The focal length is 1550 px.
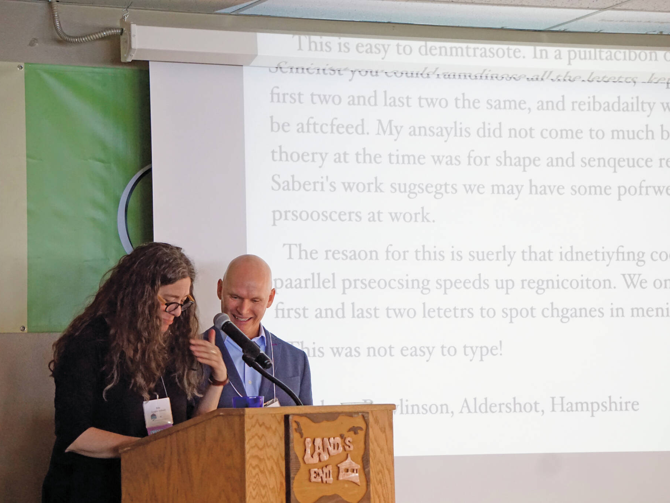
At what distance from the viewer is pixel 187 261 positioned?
5.19m

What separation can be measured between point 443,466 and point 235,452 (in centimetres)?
376

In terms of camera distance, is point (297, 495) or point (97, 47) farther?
point (97, 47)

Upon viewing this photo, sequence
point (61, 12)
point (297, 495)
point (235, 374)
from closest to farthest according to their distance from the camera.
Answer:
point (297, 495) < point (235, 374) < point (61, 12)

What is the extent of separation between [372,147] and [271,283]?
1.18 meters

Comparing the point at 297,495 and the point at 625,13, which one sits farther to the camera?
the point at 625,13

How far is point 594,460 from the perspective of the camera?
7.69 m

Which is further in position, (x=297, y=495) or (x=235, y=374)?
(x=235, y=374)

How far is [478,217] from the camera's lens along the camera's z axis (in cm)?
779

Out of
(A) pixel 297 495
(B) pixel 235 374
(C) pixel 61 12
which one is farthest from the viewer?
(C) pixel 61 12

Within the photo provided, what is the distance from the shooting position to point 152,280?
4.98 metres

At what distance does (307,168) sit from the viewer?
24.6 feet

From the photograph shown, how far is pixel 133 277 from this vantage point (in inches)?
195

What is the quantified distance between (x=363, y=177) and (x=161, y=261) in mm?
2693

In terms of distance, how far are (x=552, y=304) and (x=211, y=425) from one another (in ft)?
13.6

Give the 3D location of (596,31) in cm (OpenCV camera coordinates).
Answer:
(143, -121, 853)

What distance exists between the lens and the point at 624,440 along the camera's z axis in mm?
7726

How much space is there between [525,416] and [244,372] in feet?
6.55

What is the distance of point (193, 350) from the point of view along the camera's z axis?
15.5 feet

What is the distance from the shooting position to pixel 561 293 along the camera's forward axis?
7.83 meters

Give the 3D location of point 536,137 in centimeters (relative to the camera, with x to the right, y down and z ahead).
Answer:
(104, -58, 799)

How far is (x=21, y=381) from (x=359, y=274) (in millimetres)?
1695

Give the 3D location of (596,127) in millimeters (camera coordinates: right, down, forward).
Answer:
(1363, -647, 8097)
